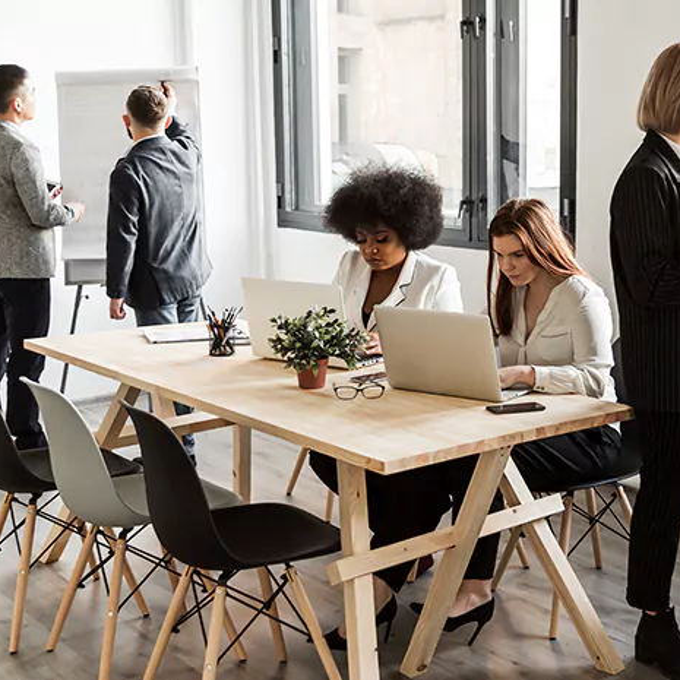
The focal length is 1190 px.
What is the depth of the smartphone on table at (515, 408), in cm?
288.1
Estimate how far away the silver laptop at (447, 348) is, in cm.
299.0
